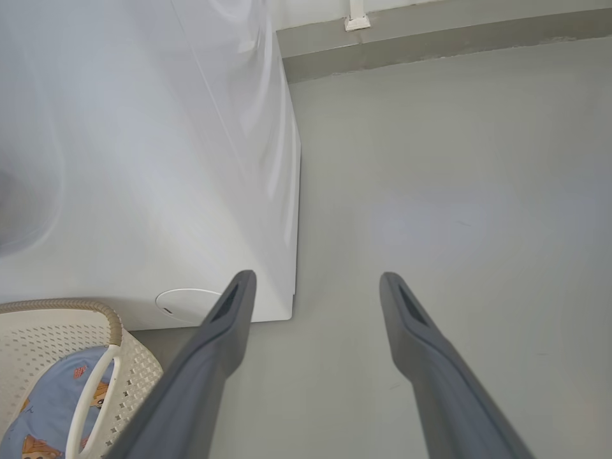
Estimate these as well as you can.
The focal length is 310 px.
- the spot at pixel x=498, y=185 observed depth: 53 cm
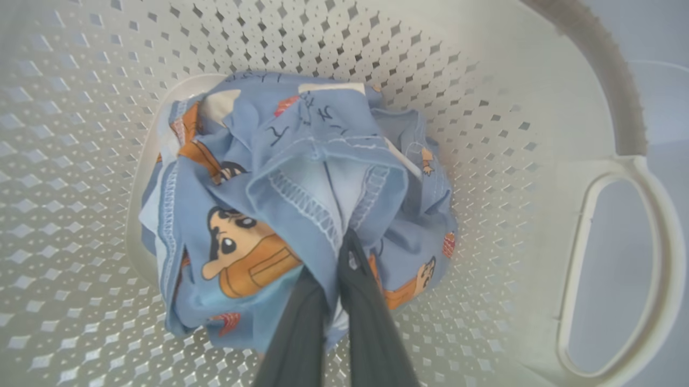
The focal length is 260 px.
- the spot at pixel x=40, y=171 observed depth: 12 cm
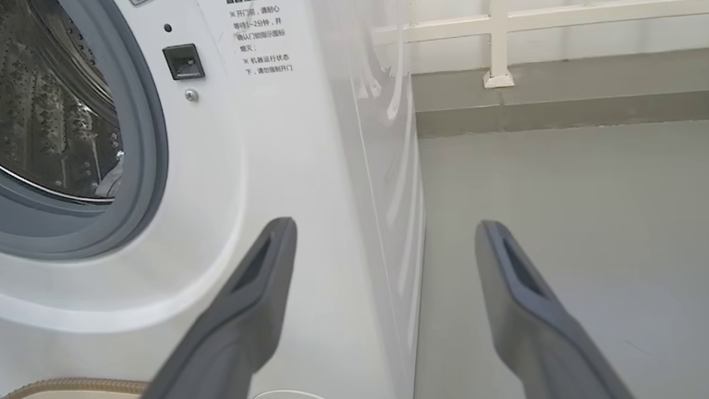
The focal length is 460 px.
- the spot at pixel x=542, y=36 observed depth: 110 cm
